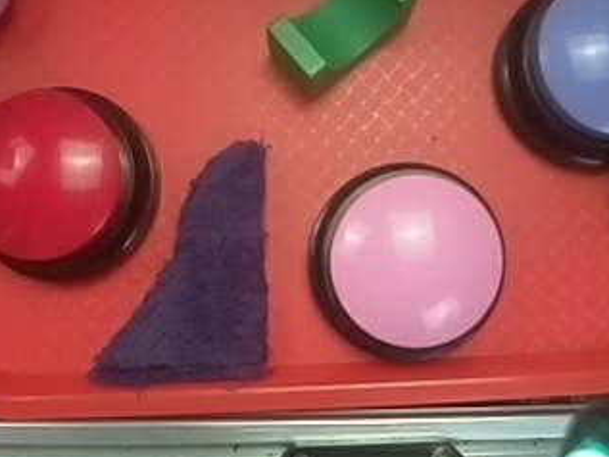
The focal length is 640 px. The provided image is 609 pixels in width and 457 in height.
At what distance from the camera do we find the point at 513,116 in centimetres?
29.1

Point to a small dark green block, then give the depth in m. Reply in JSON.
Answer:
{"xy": [344, 20], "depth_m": 0.287}

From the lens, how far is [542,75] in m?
0.27

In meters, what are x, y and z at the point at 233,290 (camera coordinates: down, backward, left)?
(0.027, -0.275, 0.031)

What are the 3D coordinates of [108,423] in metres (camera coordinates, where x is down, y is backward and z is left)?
(0.086, -0.276, 0.087)

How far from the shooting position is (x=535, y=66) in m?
0.27

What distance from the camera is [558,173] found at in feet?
0.96

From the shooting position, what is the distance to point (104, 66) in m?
0.30

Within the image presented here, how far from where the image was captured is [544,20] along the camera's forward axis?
0.876 ft

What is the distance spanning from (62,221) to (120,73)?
0.262 feet

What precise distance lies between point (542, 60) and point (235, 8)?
0.14 meters

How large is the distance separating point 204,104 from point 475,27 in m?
0.13

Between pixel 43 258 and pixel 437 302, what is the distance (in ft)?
0.54

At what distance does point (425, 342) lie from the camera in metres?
0.25

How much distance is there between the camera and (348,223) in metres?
0.26
